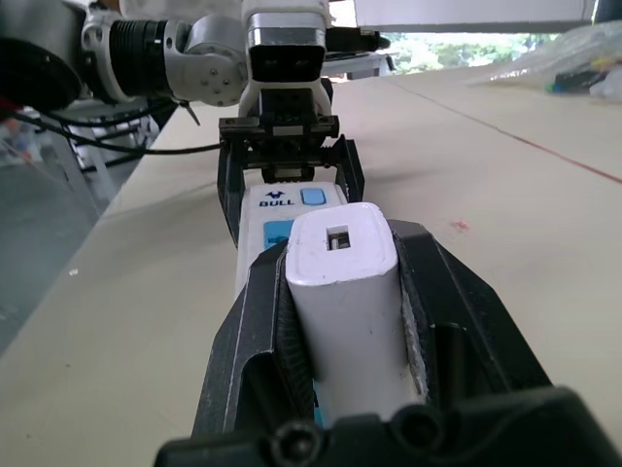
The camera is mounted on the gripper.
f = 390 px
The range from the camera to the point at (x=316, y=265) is 3.0 in.
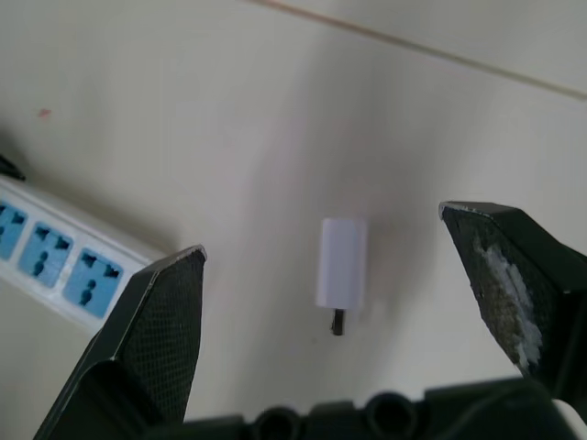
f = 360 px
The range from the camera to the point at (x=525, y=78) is 7.8 in.
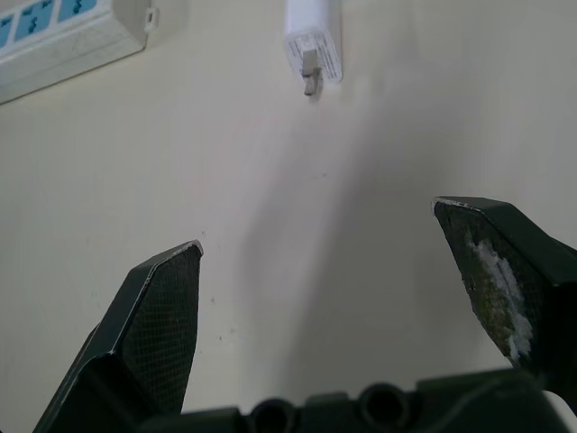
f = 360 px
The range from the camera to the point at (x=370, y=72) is 6.4 in.
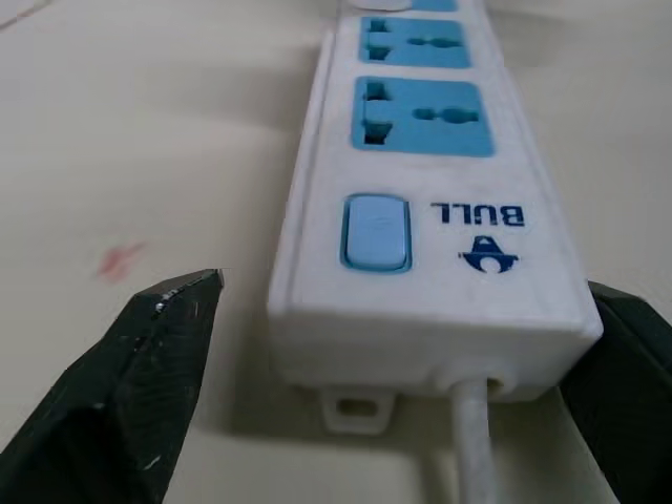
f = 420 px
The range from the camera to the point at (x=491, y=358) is 2.8 in.
